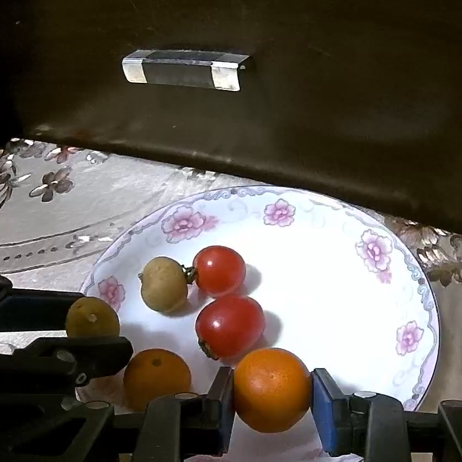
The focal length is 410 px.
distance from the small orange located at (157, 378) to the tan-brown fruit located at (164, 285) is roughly 5.7 cm
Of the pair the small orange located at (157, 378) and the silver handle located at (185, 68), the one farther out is the silver handle.
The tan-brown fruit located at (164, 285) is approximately 2.5 cm in width.
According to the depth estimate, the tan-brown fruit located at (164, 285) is 20.7 cm from the camera.
